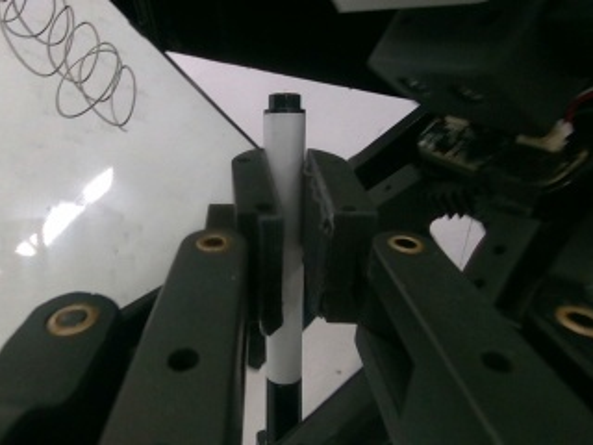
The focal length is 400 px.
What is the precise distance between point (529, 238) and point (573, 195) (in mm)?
16

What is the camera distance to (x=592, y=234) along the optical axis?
9.9cm

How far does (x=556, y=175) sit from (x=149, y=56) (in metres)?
0.231

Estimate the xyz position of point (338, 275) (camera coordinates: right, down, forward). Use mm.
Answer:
(9, 12, 90)

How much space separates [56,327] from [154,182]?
0.170 m

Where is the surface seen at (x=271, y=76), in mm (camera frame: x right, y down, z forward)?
(-29, -163, 449)

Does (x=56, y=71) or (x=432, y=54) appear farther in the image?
(x=56, y=71)

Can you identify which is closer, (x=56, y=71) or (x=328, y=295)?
(x=328, y=295)

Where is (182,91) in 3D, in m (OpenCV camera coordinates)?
(-0.074, -0.085, 0.254)

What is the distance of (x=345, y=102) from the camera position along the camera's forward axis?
0.420m

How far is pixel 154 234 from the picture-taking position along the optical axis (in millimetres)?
210

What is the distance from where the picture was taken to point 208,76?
436 mm

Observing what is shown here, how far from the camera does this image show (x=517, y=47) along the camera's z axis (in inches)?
3.45

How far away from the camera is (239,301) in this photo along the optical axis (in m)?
0.065

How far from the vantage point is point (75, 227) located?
7.32 inches

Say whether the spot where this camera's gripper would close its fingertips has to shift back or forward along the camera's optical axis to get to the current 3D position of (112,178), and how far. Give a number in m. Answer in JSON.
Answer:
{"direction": "forward", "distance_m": 0.098}

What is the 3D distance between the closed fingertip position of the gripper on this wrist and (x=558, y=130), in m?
0.074

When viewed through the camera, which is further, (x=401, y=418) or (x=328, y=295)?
(x=328, y=295)

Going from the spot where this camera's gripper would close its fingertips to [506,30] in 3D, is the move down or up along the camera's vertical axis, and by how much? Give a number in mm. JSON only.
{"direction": "up", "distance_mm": 36}

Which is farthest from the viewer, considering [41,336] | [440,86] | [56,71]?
[56,71]

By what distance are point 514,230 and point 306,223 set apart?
0.055m

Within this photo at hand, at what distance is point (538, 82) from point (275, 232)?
67mm

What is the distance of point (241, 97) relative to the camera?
0.426 m

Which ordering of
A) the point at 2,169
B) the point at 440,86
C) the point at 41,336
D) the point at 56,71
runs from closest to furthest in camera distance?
1. the point at 41,336
2. the point at 440,86
3. the point at 2,169
4. the point at 56,71

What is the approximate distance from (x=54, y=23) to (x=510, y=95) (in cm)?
23.5

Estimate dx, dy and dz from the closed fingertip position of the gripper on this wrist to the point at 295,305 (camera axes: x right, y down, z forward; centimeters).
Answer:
(0.5, 2.7, 0.1)

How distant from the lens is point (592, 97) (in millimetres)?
110
